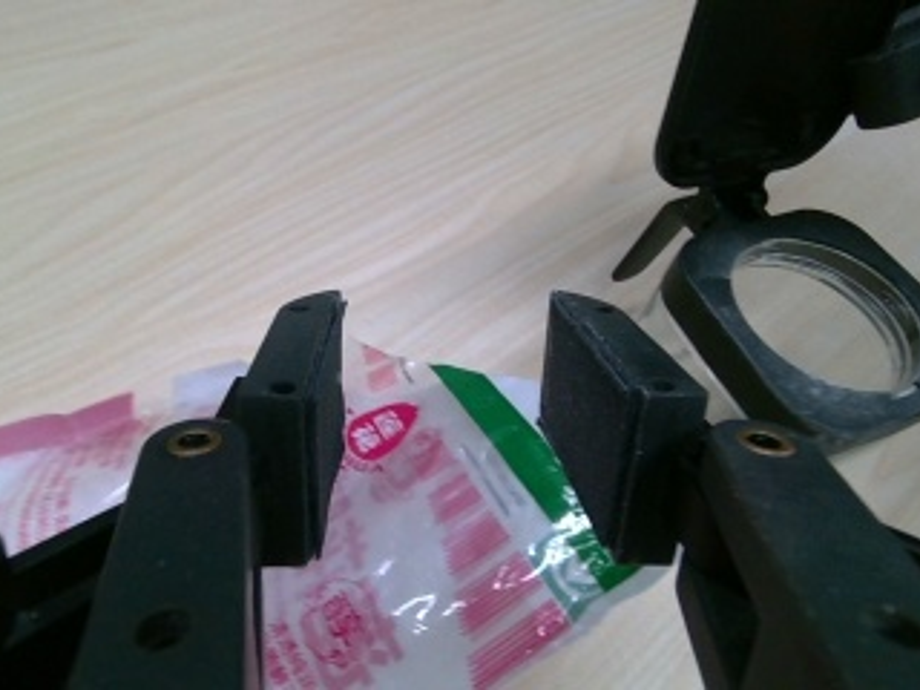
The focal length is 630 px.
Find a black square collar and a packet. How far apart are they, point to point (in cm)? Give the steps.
Black square collar: pixel (717, 309), depth ≈ 17.8 cm
Packet: pixel (444, 530), depth ≈ 15.7 cm
Difference across the image ≈ 9.8 cm
Depth difference = 17.8 - 15.7 = 2.1 cm
Total distance = √(difference across the image² + depth difference²) = √(9.8² + 2.1²) = 10.0 cm
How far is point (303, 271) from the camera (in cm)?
27.8
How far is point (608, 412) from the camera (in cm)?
8.6
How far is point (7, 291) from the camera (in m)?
0.26
